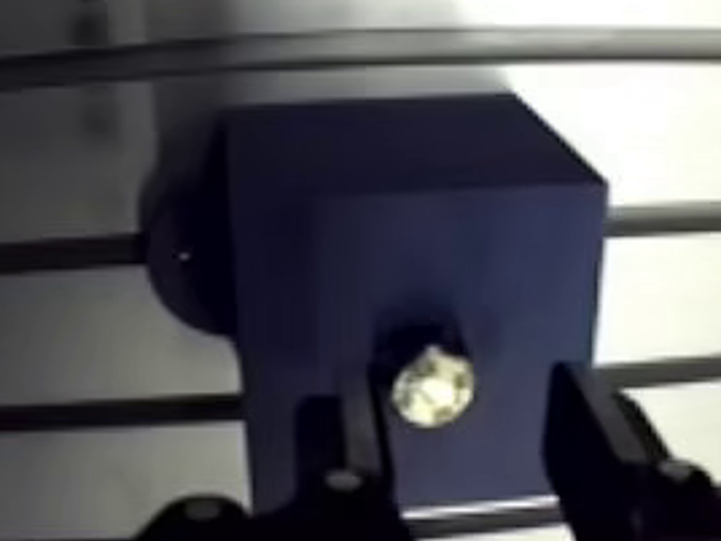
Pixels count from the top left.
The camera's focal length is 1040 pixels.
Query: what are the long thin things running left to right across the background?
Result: Dark bars or rods
Query: Compute the depth of the blue block @ (496,232) in camera coordinates. Roughly is fine.
Result: 8 inches
Query: Distance of pixel (146,362) from the lens? Roughly is fine.
Result: 11 inches
Query: Compute the norm of the vector from the blue block @ (496,232) to pixel (146,362). Roughly is fine.
Result: 5 inches
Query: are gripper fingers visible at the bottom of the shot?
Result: Yes, two dark ones.
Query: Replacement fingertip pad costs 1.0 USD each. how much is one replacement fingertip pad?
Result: 1.0 USD
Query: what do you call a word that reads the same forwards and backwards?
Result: It's called a palindrome, like "level".
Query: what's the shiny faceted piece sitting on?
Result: It's on the front face of the dark blue block.
